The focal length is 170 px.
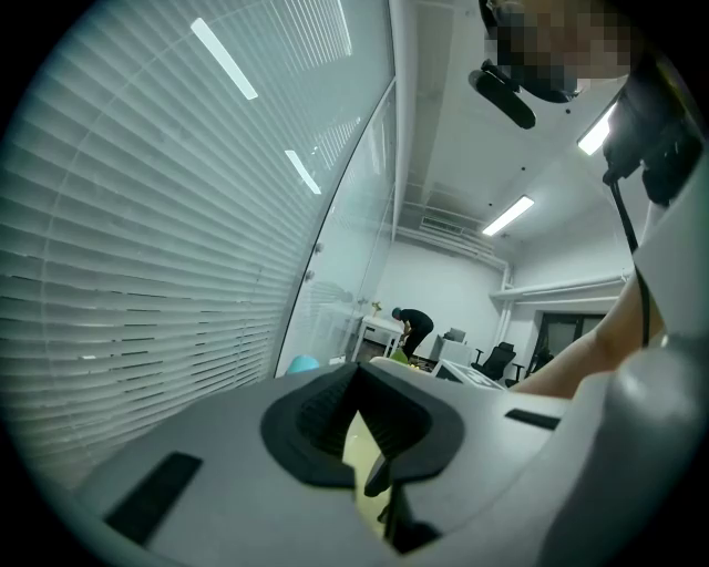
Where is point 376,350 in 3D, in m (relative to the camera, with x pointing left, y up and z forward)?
(-0.418, -1.426, 3.314)

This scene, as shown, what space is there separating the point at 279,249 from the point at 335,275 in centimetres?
43.4

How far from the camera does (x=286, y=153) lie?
287mm

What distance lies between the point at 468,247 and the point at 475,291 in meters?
1.094

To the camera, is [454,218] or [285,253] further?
[454,218]

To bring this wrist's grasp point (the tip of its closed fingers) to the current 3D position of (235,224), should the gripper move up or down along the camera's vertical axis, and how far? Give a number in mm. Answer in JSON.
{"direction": "up", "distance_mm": 155}

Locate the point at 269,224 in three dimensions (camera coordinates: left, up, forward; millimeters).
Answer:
(188, 126, 330)

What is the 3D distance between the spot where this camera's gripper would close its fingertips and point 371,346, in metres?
3.648

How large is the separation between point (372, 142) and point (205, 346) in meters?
1.016

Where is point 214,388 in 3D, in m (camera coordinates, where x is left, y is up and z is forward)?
(0.324, -0.243, 0.275)

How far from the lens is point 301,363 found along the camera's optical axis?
15.43 inches

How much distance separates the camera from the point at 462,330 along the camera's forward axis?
3.437m

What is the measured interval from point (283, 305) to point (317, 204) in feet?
1.066

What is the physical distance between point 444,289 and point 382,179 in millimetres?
3254

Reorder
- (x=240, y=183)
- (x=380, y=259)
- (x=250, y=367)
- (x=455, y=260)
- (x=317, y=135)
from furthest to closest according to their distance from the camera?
(x=455, y=260)
(x=380, y=259)
(x=250, y=367)
(x=317, y=135)
(x=240, y=183)

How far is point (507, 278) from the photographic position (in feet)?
9.665

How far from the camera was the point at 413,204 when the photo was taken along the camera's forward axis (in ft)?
10.253

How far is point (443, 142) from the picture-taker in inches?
65.47

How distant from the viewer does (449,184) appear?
2397 mm

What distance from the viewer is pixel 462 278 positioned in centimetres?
356.4

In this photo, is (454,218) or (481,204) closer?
(481,204)

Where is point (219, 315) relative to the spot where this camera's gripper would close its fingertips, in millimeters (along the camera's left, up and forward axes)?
(271, -11, 158)

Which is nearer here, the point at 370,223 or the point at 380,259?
the point at 370,223

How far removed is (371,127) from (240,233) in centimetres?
77.3

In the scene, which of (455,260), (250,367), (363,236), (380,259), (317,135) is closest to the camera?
(317,135)

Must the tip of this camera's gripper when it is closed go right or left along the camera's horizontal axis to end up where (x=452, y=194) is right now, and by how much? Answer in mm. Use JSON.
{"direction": "right", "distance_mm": 1746}

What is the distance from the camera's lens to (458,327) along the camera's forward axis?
11.390 ft
